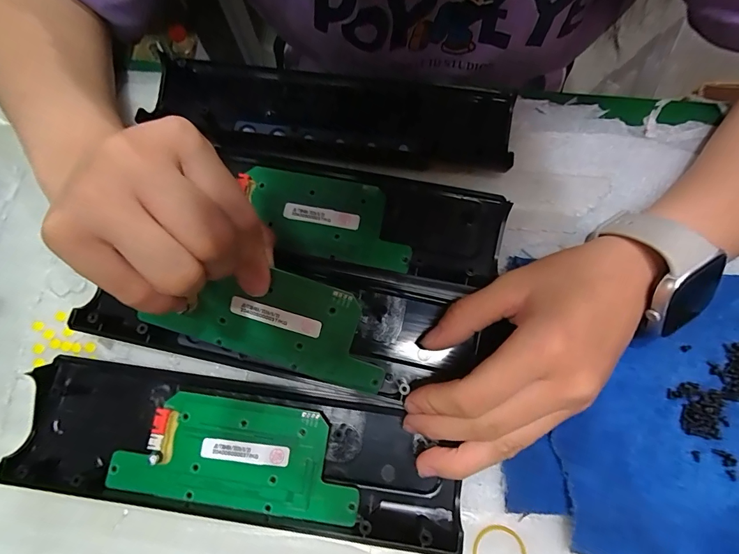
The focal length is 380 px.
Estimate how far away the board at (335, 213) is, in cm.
24.4
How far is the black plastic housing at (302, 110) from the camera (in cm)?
26.0
